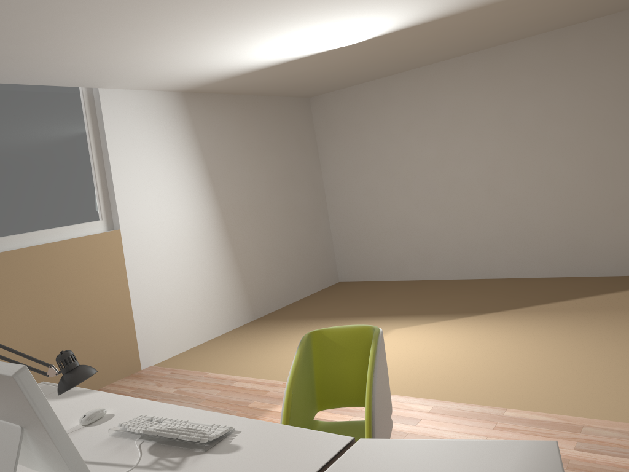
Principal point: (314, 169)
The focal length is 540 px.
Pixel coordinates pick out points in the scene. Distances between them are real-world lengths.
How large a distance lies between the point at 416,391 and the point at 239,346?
2.22 m

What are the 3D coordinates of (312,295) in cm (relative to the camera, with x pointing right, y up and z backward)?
(-2, -164, -701)

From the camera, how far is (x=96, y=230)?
193 inches

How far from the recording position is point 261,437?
1692mm

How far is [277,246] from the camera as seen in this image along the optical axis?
6686mm

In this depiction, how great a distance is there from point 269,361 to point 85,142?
2.57m

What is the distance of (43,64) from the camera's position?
4.00m

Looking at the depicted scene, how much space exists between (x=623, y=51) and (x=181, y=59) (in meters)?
4.27

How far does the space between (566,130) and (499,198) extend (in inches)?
41.0

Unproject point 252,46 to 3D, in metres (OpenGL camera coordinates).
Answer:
(-0.51, 1.00, -4.42)

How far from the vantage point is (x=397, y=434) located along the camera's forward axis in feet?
9.82

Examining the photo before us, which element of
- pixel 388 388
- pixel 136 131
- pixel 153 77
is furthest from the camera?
pixel 136 131

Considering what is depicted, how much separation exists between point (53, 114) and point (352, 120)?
378 cm

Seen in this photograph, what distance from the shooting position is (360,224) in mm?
7333

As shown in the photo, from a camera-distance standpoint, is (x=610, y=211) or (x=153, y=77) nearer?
(x=153, y=77)

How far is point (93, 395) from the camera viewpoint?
7.70 feet

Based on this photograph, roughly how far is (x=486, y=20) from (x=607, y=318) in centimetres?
270

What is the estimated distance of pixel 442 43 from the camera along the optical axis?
18.1 feet

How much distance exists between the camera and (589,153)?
18.4 ft

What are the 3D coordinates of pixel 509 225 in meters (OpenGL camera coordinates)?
(2.22, -0.65, -6.16)

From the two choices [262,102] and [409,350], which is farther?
[262,102]

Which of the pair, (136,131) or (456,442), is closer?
(456,442)

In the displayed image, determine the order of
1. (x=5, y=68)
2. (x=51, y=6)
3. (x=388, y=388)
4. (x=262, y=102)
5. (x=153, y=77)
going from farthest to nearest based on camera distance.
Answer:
1. (x=262, y=102)
2. (x=153, y=77)
3. (x=5, y=68)
4. (x=51, y=6)
5. (x=388, y=388)
